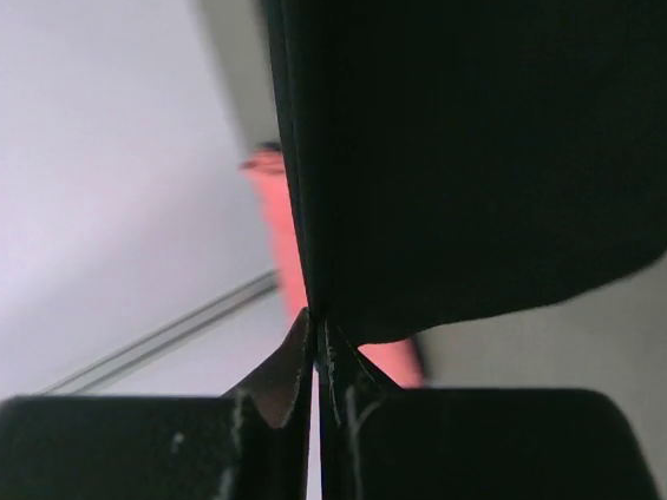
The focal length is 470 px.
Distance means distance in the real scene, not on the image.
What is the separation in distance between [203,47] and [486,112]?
438 mm

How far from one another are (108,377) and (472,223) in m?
0.584

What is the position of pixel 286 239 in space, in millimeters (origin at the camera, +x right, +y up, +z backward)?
(-47, 10, -464)

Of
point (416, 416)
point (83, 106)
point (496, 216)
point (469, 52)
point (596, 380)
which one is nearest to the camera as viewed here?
point (416, 416)

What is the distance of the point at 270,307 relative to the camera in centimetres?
69.3

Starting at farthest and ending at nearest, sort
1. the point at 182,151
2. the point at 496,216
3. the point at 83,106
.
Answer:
1. the point at 182,151
2. the point at 83,106
3. the point at 496,216

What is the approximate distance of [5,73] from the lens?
0.485 m

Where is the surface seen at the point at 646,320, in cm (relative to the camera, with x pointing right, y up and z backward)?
(15.0, -3.4, -22.1)

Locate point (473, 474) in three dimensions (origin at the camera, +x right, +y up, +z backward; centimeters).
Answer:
(0.9, -1.5, -3.0)

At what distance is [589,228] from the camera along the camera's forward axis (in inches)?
8.07

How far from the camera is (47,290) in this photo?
1.870 ft

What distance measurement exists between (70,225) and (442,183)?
0.525m

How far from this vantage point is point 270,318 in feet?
2.196

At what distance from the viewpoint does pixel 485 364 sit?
0.363m

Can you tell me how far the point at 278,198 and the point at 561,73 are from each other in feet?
0.942

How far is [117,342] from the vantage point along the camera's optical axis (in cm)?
64.1

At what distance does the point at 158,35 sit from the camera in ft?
1.821

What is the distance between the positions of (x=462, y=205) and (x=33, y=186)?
524mm

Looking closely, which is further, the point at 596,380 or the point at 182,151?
the point at 182,151

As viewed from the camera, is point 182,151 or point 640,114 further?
point 182,151

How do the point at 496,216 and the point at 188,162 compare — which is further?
the point at 188,162

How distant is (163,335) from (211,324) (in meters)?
0.069

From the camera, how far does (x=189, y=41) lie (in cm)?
57.4
